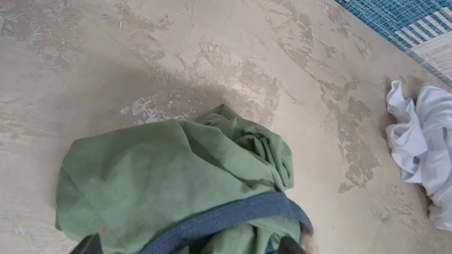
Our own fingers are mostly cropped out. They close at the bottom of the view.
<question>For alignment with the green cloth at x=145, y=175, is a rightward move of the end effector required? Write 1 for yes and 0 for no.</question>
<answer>0</answer>
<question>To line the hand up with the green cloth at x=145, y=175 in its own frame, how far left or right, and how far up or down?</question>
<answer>0.031 m left / 0.033 m down</answer>
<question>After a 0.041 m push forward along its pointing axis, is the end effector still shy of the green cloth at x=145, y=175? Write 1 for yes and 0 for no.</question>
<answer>1</answer>
